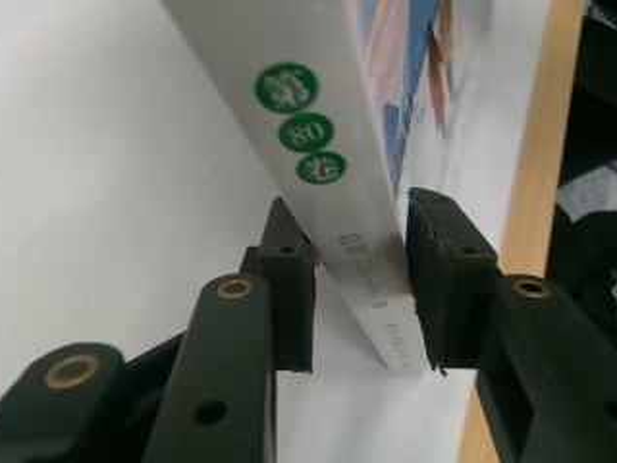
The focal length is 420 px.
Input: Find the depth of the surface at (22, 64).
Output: roughly 6.9 inches
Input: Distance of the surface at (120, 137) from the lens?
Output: roughly 7.0 inches
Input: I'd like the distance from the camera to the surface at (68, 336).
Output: roughly 5.9 inches
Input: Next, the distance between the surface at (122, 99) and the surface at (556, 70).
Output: roughly 12.0 inches
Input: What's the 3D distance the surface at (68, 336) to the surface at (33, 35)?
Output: roughly 5.0 inches
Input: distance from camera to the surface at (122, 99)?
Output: roughly 7.2 inches
